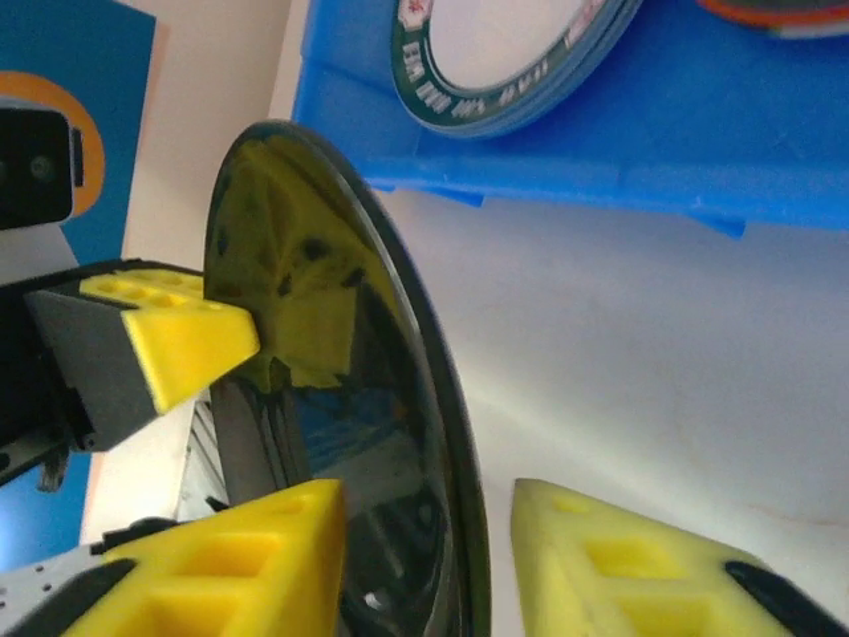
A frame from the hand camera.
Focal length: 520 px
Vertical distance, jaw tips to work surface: 165 mm
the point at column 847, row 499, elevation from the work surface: 0 mm
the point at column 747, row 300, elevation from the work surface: 0 mm
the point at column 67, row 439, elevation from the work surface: 207 mm
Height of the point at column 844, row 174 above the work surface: 97 mm
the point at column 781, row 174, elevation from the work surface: 97 mm
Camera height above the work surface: 227 mm
